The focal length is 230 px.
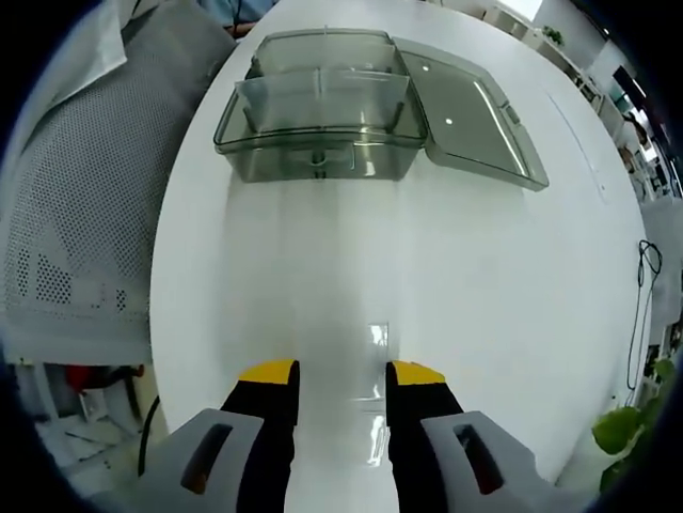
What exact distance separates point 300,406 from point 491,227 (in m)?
0.175

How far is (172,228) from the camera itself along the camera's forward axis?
5.25 inches

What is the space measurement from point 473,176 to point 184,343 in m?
0.242

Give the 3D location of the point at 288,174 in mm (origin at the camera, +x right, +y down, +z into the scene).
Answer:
(-33, -55, 131)

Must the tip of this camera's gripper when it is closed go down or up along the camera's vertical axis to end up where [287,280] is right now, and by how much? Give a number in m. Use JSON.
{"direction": "up", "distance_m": 0.051}

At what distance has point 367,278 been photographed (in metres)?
0.129

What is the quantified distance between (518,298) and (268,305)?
172mm

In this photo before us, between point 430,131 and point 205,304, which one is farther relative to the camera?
point 205,304

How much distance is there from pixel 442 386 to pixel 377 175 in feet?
0.400

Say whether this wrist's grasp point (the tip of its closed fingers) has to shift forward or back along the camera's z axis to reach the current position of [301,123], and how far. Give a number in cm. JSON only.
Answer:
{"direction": "forward", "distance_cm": 2.2}

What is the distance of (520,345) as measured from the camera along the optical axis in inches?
4.74

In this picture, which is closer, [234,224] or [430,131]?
[430,131]

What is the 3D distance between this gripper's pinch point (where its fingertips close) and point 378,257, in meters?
0.067

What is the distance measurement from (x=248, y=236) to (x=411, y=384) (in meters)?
0.121

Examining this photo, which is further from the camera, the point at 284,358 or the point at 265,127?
the point at 265,127

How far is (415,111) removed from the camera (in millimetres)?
109

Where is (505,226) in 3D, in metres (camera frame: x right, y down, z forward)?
(0.124, -0.027, 0.138)

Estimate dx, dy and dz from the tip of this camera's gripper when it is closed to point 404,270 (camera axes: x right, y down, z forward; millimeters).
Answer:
(33, -56, 5)

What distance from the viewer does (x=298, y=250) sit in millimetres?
131

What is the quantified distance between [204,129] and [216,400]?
0.219 m

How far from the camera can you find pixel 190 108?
0.568 ft

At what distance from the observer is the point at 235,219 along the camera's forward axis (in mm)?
135

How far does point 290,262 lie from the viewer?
13.0cm

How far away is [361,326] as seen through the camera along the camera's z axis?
12.4cm

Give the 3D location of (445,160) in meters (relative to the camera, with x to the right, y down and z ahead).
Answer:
(0.058, -0.056, 0.108)
